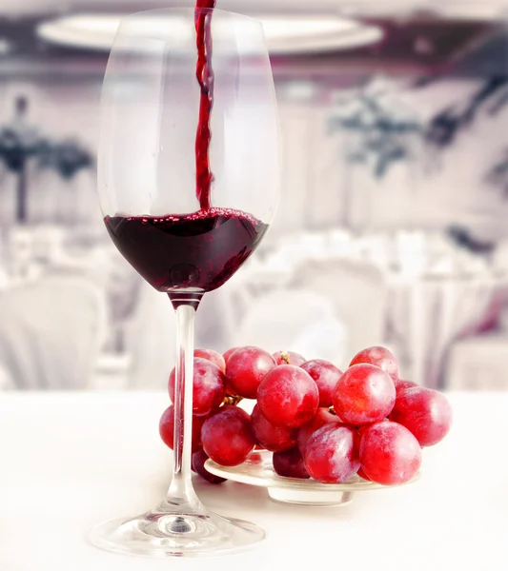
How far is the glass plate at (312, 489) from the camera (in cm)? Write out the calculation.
Opposite edges: (205, 462), (395, 486)
True size ~ 8.4 cm
Apparent size = sqrt((395 - 205)**2 + (486 - 462)**2) = 192 px
Focal length ~ 1470 px
Distance = focal length * true size / apparent size = 1470 * 8.4 / 192 = 64.3 cm
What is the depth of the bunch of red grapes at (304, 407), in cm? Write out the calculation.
Opposite edges: (192, 414), (451, 414)
True size ~ 11.4 cm
Apparent size = 451 - 192 = 259 px
Distance = focal length * true size / apparent size = 1470 * 11.4 / 259 = 64.7 cm
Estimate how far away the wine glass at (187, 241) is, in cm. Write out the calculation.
Opposite edges: (198, 0), (187, 555)
True size ~ 23.1 cm
Apparent size = sqrt((198 - 187)**2 + (555 - 0)**2) = 555 px
Distance = focal length * true size / apparent size = 1470 * 23.1 / 555 = 61.2 cm
